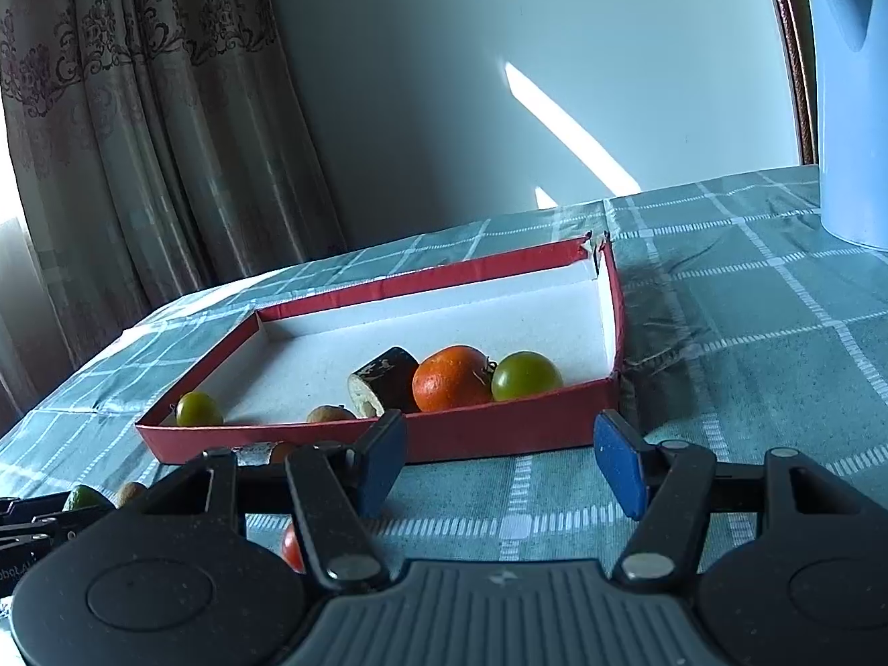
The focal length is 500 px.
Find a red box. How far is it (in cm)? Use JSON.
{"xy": [553, 299], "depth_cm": 36.6}
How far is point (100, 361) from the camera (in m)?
0.552
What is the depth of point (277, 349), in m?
0.417
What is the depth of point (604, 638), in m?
0.045
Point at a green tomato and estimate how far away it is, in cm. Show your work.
Pixel: (524, 375)
Edge pixels: (492, 381), (555, 367)
Apparent span = sqrt((555 - 492)^2 + (381 - 367)^2) = 65 px
Physical span: about 3.1 cm
Depth = focal length * physical span / apparent span = 500 * 3.1 / 65 = 23.8 cm
